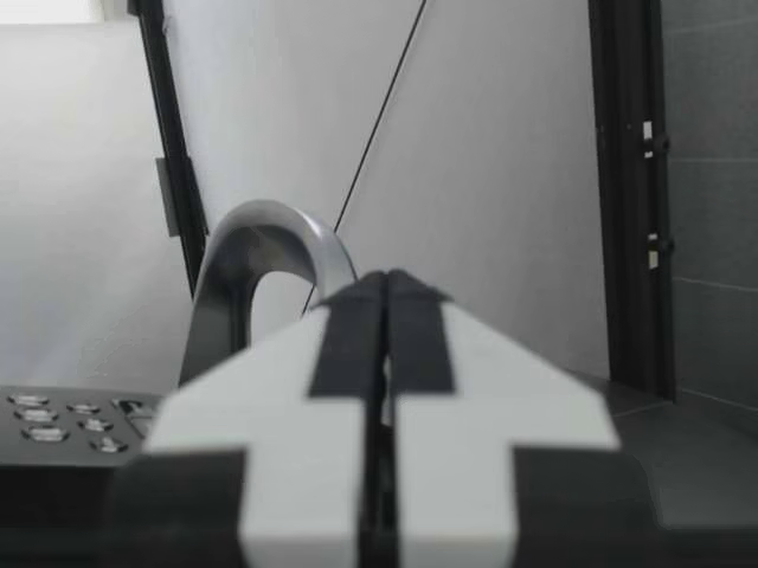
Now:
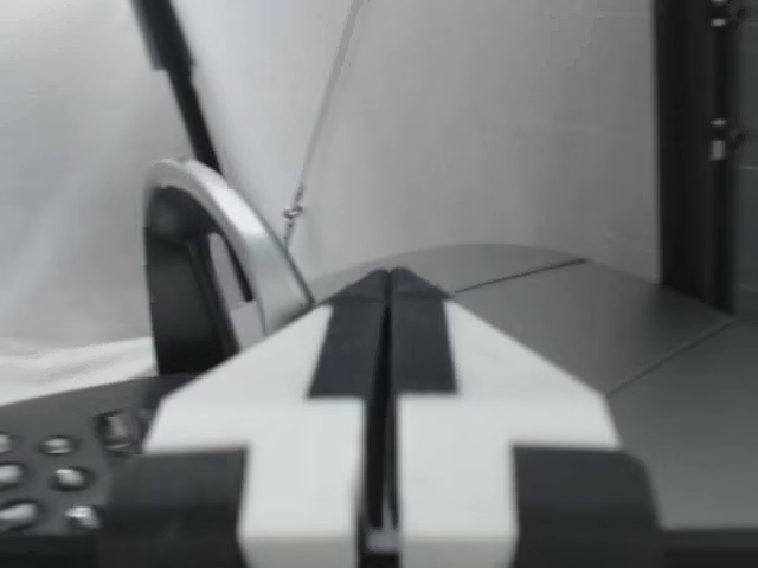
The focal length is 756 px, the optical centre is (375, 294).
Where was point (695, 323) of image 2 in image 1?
[640, 402]
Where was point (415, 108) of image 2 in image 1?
[404, 255]
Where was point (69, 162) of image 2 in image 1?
[78, 312]
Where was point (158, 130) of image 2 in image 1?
[165, 290]
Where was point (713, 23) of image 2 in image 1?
[645, 155]
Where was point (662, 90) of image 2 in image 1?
[606, 208]
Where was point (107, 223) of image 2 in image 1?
[102, 373]
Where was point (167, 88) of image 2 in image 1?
[180, 252]
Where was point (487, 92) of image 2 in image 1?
[467, 236]
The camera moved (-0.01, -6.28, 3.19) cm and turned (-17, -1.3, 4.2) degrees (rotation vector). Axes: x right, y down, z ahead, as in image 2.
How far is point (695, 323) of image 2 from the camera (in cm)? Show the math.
Match in image 1: (640, 402)
Lens distortion: small
With the camera's turn undone = (640, 402) rotated by (17, 1.3, -4.2) degrees = (660, 155)
Shift in y = 155 - 323 = -168 px
Pixels from centre = 155 - 294 = -139 px
Depth = (focal length * move down - pixels from centre * move ahead) / shift = (756 * (-6.28) - (-139) * 3.19) / (-168) = (-4747.68 - (-443.41)) / (-168) = -4304.27 / (-168) = 25.6 cm
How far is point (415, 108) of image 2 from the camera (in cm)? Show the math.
Match in image 1: (404, 255)
Lens distortion: small
With the camera's turn undone = (404, 255) rotated by (17, 1.3, -4.2) degrees = (412, 17)
Shift in y = 17 - 108 = -91 px
Pixels from centre = 17 - 294 = -277 px
Depth = (focal length * move down - pixels from centre * move ahead) / shift = (756 * (-6.28) - (-277) * 3.19) / (-91) = (-4747.68 - (-883.63)) / (-91) = -3864.05 / (-91) = 42.5 cm
